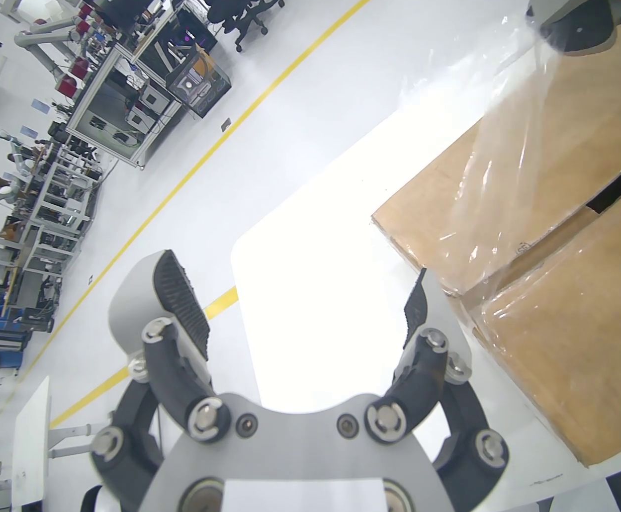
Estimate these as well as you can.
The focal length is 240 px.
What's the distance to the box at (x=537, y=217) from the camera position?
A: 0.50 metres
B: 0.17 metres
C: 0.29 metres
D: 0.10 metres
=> B
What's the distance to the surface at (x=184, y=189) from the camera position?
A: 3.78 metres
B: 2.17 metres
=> B
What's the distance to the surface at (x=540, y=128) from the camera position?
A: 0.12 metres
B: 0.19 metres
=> B
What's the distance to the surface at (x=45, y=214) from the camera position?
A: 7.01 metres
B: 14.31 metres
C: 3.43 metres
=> C
